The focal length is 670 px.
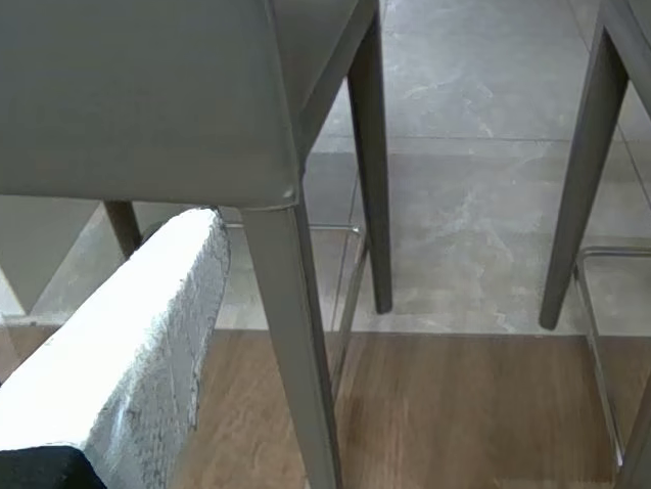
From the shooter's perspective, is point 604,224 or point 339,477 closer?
point 339,477

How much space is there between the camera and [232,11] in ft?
1.24

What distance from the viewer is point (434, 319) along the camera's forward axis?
108.8cm

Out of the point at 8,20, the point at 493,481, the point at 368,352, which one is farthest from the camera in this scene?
the point at 368,352

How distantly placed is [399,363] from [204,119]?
0.69m

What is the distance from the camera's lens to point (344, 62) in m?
0.60

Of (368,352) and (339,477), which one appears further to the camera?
(368,352)

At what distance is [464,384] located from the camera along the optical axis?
985mm

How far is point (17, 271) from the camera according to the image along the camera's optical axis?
1.16m

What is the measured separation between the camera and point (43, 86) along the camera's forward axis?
0.43 meters

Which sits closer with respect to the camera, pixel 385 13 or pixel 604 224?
pixel 604 224

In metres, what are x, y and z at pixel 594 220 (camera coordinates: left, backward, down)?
(-0.532, -1.248, -0.048)

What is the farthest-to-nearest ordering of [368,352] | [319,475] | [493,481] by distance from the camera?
[368,352] > [493,481] > [319,475]

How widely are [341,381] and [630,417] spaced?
43.3 centimetres

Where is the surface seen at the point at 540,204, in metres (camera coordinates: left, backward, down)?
(-0.438, -1.300, -0.082)

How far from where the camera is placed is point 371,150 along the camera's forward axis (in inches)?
35.14

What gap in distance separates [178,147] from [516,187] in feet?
3.39

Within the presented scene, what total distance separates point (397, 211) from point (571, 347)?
0.46 metres

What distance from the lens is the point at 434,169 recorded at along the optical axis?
142.7cm

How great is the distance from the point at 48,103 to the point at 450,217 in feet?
3.12

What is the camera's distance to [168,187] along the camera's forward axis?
468mm

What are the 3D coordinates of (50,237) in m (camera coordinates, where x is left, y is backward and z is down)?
(0.470, -1.246, -0.010)

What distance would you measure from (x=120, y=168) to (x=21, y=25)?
10.0 centimetres
